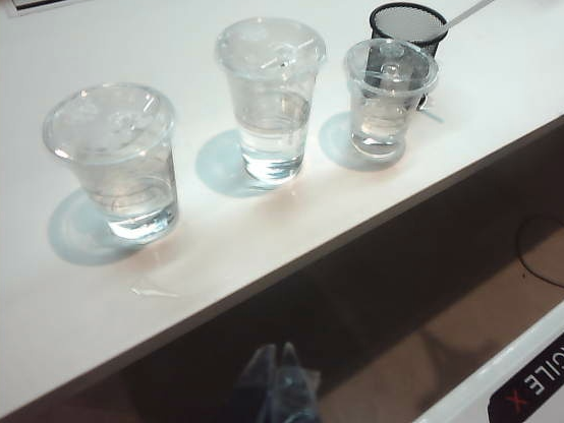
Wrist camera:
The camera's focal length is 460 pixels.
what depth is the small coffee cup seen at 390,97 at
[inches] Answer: Roughly 17.2 inches.
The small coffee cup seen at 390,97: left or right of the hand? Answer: Right, I think.
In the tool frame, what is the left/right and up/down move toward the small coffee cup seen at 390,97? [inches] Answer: It's 2.7 inches right and 2.5 inches down in the gripper's frame.
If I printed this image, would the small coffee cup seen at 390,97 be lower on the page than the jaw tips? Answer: No.
